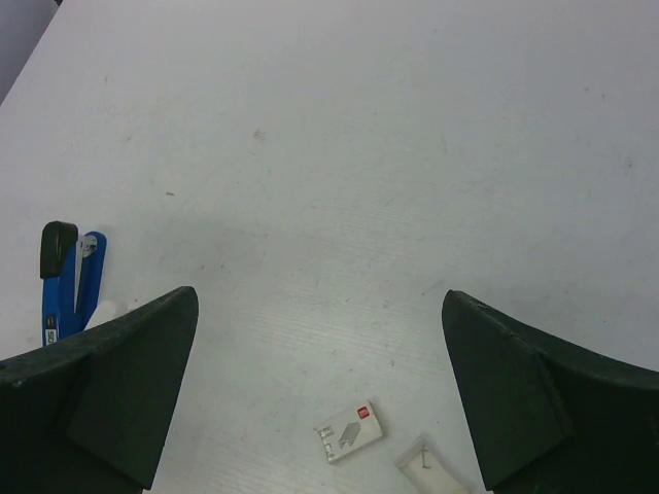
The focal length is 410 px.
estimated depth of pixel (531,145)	40 cm
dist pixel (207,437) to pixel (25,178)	46 cm
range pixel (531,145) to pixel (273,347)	32 cm
